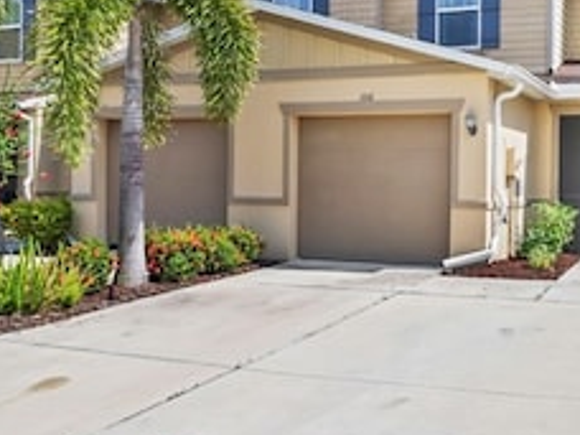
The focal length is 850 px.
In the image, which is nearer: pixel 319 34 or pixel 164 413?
pixel 164 413

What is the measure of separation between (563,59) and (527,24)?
1.34 m

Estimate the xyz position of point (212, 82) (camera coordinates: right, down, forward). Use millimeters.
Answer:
(-960, -1764, 11524)

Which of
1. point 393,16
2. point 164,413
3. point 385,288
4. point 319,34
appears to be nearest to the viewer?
point 164,413

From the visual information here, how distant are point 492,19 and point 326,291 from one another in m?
8.03

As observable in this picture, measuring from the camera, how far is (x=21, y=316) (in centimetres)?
932

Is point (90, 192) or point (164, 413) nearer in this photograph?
point (164, 413)

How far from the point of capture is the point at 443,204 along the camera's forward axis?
12.8m

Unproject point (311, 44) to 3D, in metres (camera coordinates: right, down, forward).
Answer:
(0.39, -2.72, 13.60)

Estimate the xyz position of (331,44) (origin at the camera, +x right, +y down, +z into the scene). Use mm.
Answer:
(698, -2690, 13387)

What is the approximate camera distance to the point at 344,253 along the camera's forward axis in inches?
539

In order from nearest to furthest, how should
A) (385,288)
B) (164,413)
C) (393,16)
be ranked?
1. (164,413)
2. (385,288)
3. (393,16)

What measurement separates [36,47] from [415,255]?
606 centimetres

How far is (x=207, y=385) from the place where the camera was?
655cm

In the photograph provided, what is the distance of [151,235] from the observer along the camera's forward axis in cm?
1211

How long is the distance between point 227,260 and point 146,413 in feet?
21.7

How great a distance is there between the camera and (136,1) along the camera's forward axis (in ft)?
36.9

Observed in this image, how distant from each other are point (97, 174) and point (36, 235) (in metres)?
1.42

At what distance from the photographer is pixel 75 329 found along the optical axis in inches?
349

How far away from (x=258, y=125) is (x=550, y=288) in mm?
5663

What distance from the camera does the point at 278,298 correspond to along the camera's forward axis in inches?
401

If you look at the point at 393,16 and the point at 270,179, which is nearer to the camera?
the point at 270,179

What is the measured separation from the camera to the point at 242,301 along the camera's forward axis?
10.1 meters
